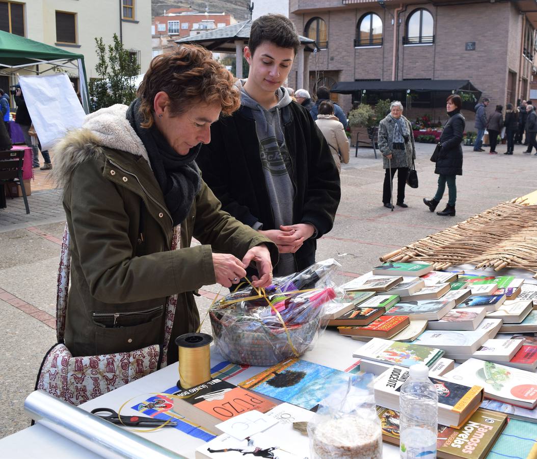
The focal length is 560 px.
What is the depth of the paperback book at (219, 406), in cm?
152.9
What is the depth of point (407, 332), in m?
2.094
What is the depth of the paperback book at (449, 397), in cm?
152.1
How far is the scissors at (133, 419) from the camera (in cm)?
151.7
